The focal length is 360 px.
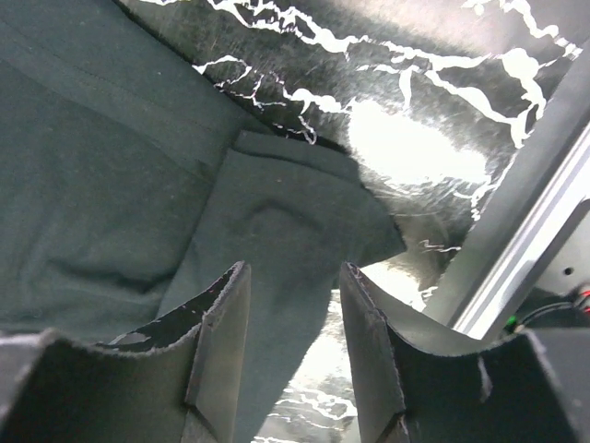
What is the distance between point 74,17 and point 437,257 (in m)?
0.27

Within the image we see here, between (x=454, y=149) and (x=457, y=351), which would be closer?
(x=457, y=351)

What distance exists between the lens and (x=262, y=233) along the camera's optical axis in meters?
0.25

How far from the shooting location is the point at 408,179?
230mm

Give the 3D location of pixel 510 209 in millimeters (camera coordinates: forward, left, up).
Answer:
(234, -138, 10)

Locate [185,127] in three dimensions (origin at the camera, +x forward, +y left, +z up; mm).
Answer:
(224, 70, 61)

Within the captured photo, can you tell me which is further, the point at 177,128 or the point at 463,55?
the point at 177,128

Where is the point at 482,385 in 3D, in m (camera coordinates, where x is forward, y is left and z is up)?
(0.044, -0.023, -0.020)

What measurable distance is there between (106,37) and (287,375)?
26.2 centimetres

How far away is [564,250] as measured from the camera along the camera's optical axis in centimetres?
23.6

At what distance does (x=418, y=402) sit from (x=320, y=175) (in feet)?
0.60

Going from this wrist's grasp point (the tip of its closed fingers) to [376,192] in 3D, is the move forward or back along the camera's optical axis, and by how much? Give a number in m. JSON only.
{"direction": "forward", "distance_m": 0.085}

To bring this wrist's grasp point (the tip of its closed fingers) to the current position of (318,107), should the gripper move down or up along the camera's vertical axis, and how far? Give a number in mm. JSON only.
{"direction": "up", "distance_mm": 90}

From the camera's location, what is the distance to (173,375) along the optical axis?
0.201 ft

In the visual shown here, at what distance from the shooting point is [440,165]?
0.740ft

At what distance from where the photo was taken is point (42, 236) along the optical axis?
258 mm

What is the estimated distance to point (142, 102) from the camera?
0.722 ft

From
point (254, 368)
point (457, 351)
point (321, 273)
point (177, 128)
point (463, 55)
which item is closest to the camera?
point (457, 351)

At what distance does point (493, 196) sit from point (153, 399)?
9.24 inches

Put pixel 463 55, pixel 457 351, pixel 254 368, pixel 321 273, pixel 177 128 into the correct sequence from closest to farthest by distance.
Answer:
pixel 457 351
pixel 463 55
pixel 177 128
pixel 321 273
pixel 254 368

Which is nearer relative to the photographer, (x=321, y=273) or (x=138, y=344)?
(x=138, y=344)

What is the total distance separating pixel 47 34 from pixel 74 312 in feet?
0.64

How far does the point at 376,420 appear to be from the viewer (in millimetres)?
88

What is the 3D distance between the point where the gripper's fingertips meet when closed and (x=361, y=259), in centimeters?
11.1

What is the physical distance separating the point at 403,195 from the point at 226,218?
118mm

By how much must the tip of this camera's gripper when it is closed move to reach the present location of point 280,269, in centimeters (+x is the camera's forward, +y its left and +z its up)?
(10.4, 1.1, -1.1)

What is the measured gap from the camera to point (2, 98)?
22.3cm
